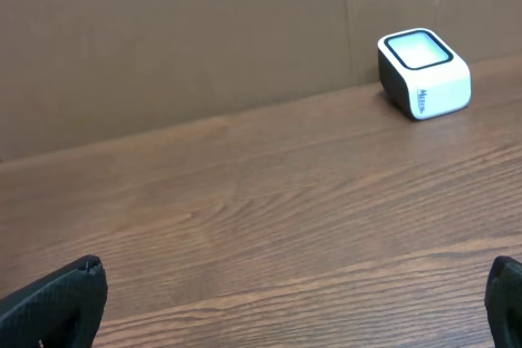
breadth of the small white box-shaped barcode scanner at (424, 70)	11.4 cm
